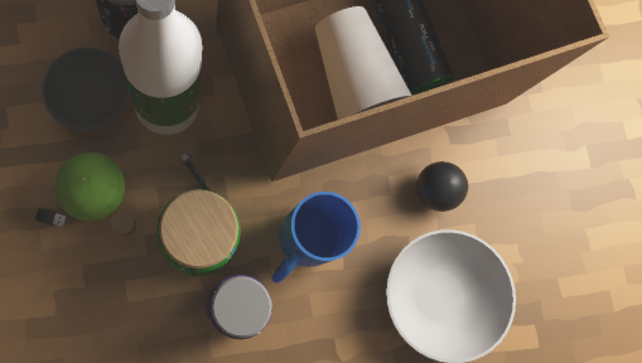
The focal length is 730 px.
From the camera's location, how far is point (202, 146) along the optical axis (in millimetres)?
830

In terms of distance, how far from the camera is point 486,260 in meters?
0.836

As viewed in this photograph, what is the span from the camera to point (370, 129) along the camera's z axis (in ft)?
2.344

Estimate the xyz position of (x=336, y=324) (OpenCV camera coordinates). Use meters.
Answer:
(0.016, 0.160, 0.822)

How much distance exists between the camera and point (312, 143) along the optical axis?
671 millimetres

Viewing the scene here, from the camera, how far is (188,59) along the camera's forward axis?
63.7cm

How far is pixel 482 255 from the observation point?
836 mm

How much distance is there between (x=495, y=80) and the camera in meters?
0.695

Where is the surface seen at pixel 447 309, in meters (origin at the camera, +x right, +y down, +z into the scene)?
(0.140, 0.144, 0.843)

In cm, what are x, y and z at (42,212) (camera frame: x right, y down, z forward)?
(-30.7, 3.4, 77.7)

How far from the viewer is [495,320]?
82.8cm

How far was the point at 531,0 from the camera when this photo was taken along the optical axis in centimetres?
77.5
